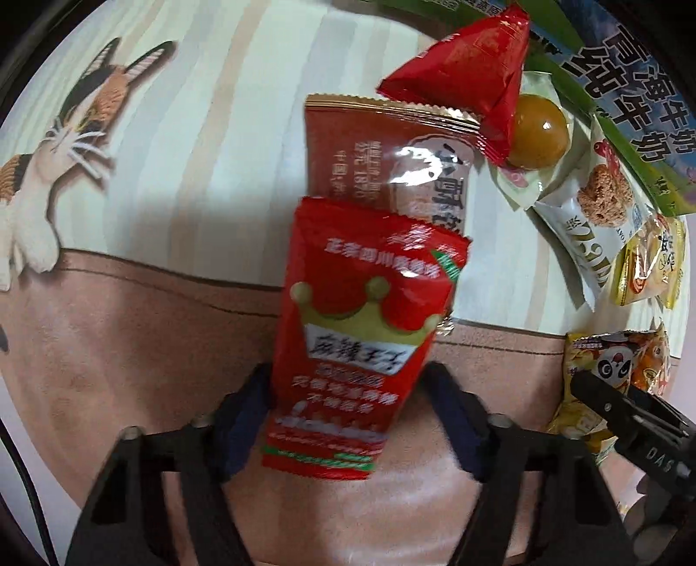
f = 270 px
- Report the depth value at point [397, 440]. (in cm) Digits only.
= 12.1
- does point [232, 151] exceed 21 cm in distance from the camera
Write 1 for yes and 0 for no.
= 0
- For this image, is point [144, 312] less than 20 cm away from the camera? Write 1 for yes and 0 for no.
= 1
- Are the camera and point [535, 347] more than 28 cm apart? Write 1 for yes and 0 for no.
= 0
